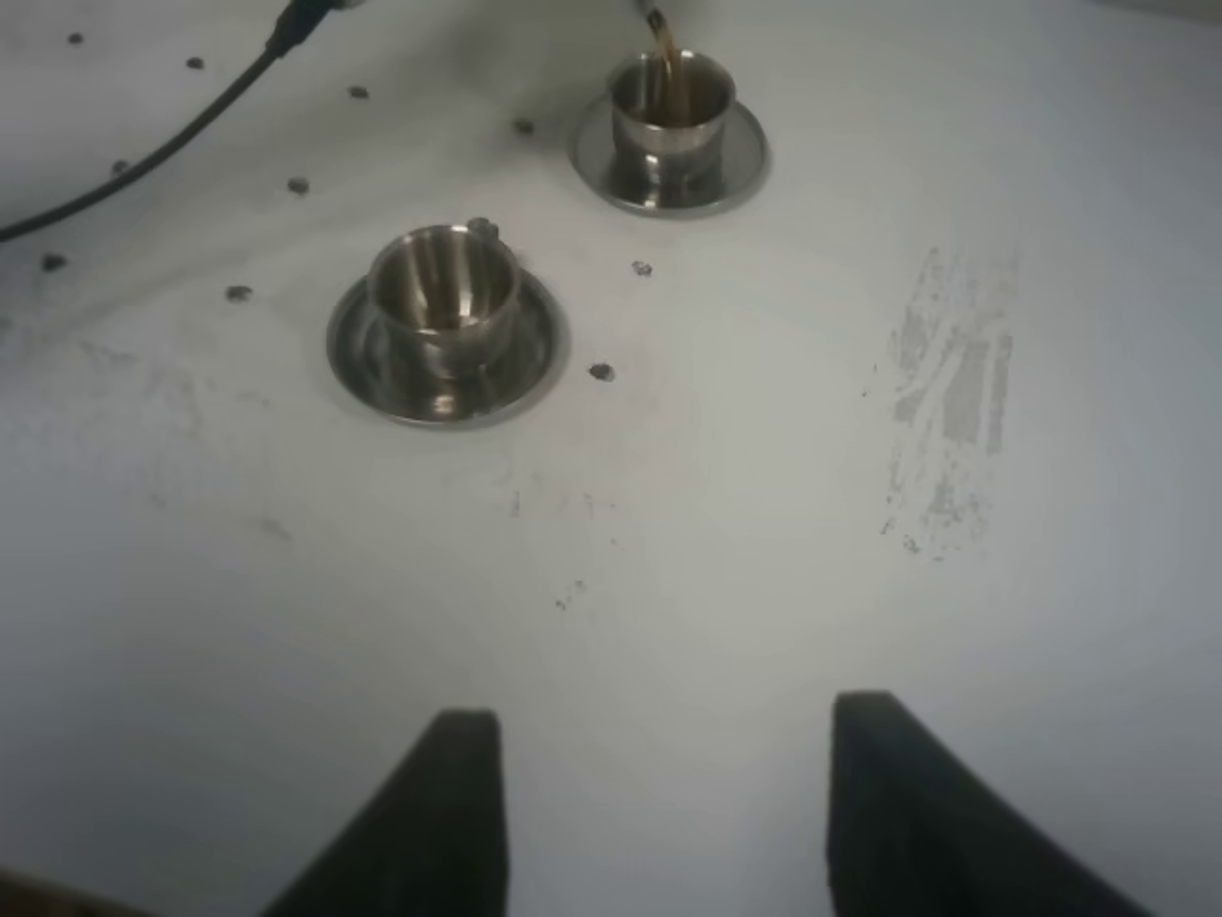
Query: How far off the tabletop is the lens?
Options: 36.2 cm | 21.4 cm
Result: 36.2 cm
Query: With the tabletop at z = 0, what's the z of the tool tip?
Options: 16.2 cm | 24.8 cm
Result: 24.8 cm
